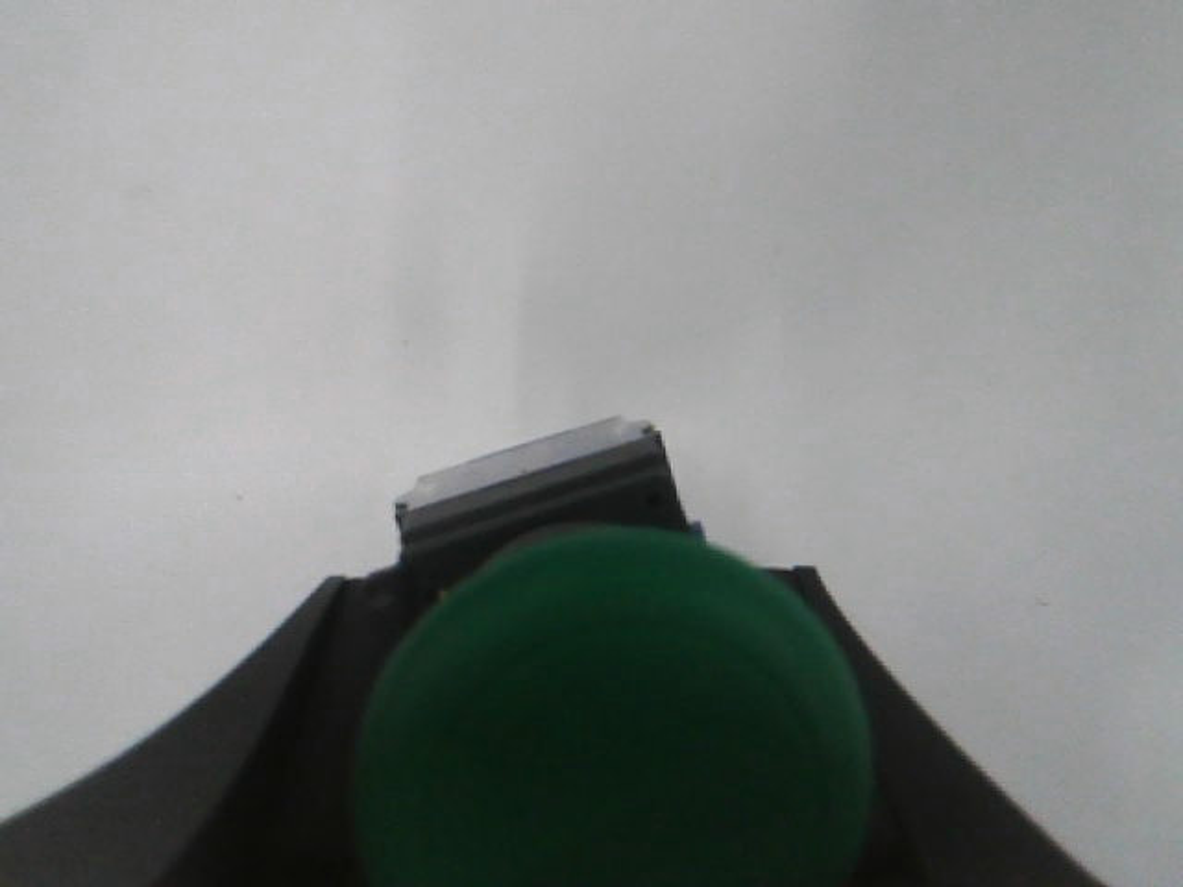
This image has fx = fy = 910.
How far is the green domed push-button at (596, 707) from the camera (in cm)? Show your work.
Real size: about 3.8 cm
Edges: (370, 707), (860, 707)
Size in the image = 860 - 370 = 490 px
Distance = focal length * real size / size in the image = 910 * 3.8 / 490 = 7.1 cm
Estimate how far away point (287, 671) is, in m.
0.09
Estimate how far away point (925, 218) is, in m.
0.19
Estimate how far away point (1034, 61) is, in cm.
19.5
